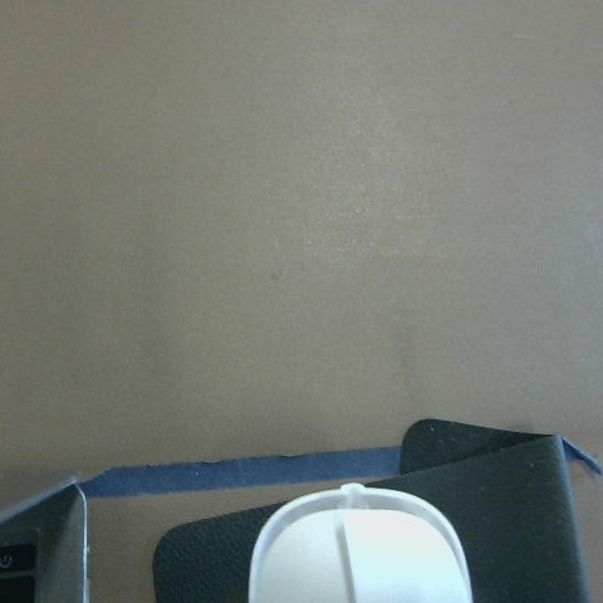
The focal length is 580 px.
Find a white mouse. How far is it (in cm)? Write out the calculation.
Position in the image: (356, 543)
Edges: (256, 543), (460, 543)
Apparent size = 460 - 256 = 204 px
True size ≈ 5.4 cm
Depth = focal length × true size / apparent size = 580 × 5.4 / 204 = 15.4 cm
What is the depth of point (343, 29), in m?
0.292
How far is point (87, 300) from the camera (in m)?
0.226
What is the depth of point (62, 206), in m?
0.241
